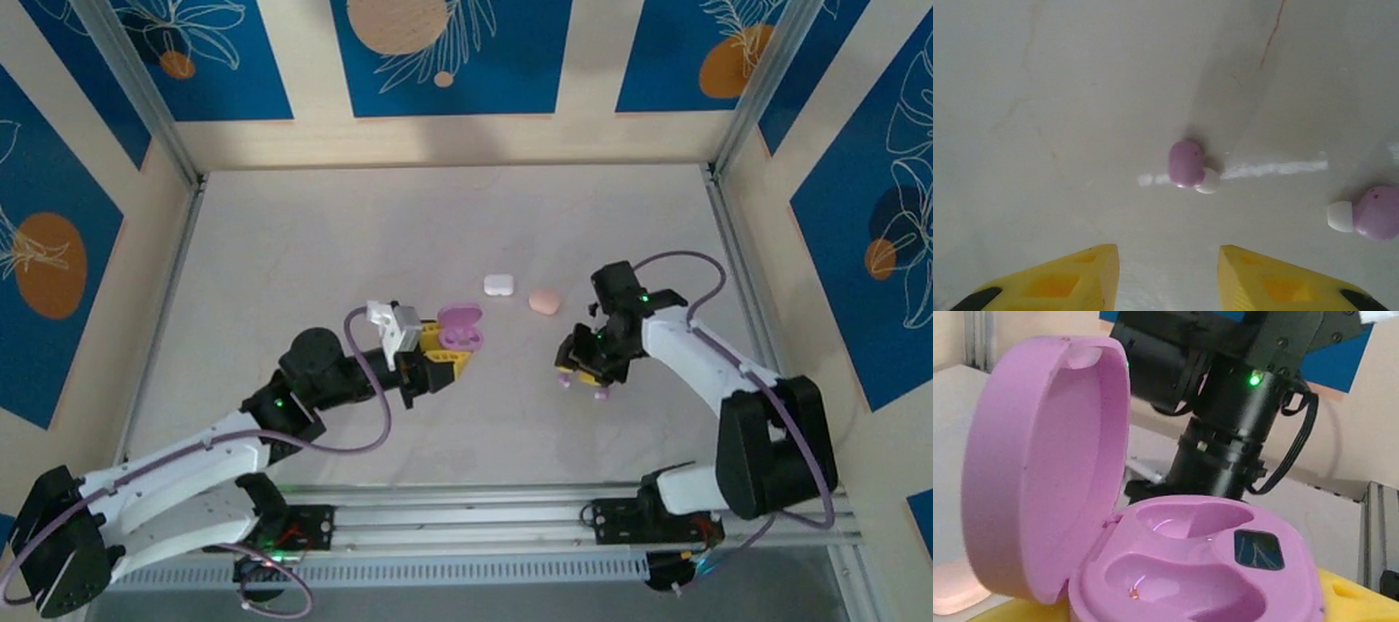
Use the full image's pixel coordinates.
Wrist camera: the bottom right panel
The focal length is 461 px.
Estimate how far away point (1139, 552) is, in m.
0.08
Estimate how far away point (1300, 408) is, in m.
0.33
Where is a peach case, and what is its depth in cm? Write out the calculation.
Pixel: (950, 588)
Edges: (941, 565), (963, 609)
Size in the image = √((963 − 941)² + (609 − 565)²) = 49 px
Physical size ≈ 4.2 cm
Distance from the camera = focal length × physical size ÷ size in the image = 461 × 4.2 ÷ 49 = 39.5 cm
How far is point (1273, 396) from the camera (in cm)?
30.5
